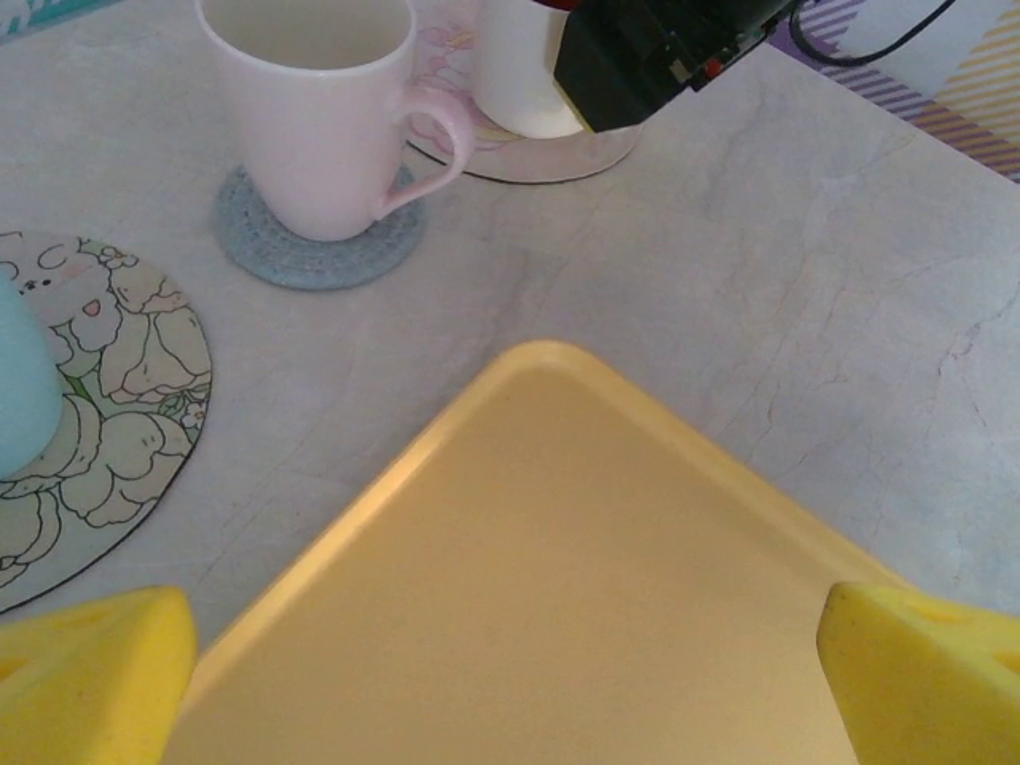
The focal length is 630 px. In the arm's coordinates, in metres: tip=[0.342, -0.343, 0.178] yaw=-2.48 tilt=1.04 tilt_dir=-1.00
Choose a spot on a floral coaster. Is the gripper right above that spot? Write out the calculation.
Floral coaster: at (112, 399)
Spot straight below the gripper: (437, 717)
Offset right in the image ≈ -0.142 m
Offset up in the image ≈ 0.116 m
Image right, in the arm's axes = (cos(yaw), sin(yaw)) = (cos(-2.48), sin(-2.48)) = (-0.789, -0.614)
Image up, in the arm's axes = (-sin(yaw), cos(yaw)) = (0.614, -0.789)
Move = offset right × image right + offset up × image up = -0.142 × (-0.789, -0.614) + 0.116 × (0.614, -0.789) = (0.183, -0.004) m
Target = tip + move = (0.342, -0.343) + (0.183, -0.004) = (0.525, -0.347) m
Distance to move = √(0.183² + (-0.004)²) = 0.183 m
Lined up (within 0.02 m)? 0.183 ≥ 0.02, so no
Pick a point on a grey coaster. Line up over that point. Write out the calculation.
Grey coaster: at (321, 246)
Spot straight below the gripper: (437, 717)
Offset right in the image ≈ -0.069 m
Offset up in the image ≈ 0.207 m
Image right, in the arm's axes = (cos(yaw), sin(yaw)) = (cos(-2.48), sin(-2.48)) = (-0.789, -0.614)
Image up, in the arm's axes = (-sin(yaw), cos(yaw)) = (0.614, -0.789)
Move = offset right × image right + offset up × image up = -0.069 × (-0.789, -0.614) + 0.207 × (0.614, -0.789) = (0.182, -0.121) m
Target = tip + move = (0.342, -0.343) + (0.182, -0.121) = (0.524, -0.464) m
Distance to move = √(0.182² + (-0.121)²) = 0.219 m
Already lined up (within 0.02 m)? 0.219 ≥ 0.02, so no
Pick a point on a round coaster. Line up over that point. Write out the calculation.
Round coaster: at (544, 156)
Spot straight below the gripper: (437, 717)
Offset right in the image ≈ 0.048 m
Offset up in the image ≈ 0.297 m
Image right, in the arm's axes = (cos(yaw), sin(yaw)) = (cos(-2.48), sin(-2.48)) = (-0.789, -0.614)
Image up, in the arm's axes = (-sin(yaw), cos(yaw)) = (0.614, -0.789)
Move = offset right × image right + offset up × image up = 0.048 × (-0.789, -0.614) + 0.297 × (0.614, -0.789) = (0.144, -0.264) m
Target = tip + move = (0.342, -0.343) + (0.144, -0.264) = (0.486, -0.607) m
Distance to move = √(0.144² + (-0.264)²) = 0.301 m
Already lined up (within 0.02 m)? 0.301 ≥ 0.02, so no
